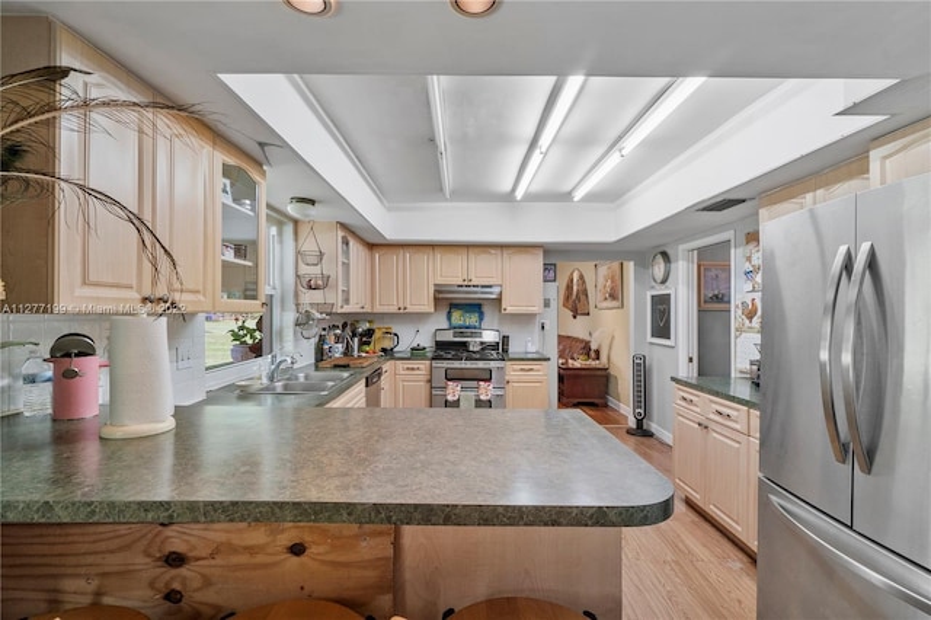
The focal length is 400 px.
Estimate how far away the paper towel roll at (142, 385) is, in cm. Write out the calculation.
Edge pixels: (138, 316), (137, 437)
True size ≈ 35.9 cm
Apparent size = √((138 - 137)² + (437 - 316)²) = 121 px
Depth = focal length × true size / apparent size = 400 × 35.9 / 121 = 118.7 cm
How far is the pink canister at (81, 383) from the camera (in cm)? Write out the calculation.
Edge pixels: (77, 356), (77, 420)
True size ≈ 21.1 cm
Apparent size = 420 - 356 = 64 px
Depth = focal length × true size / apparent size = 400 × 21.1 / 64 = 131.9 cm
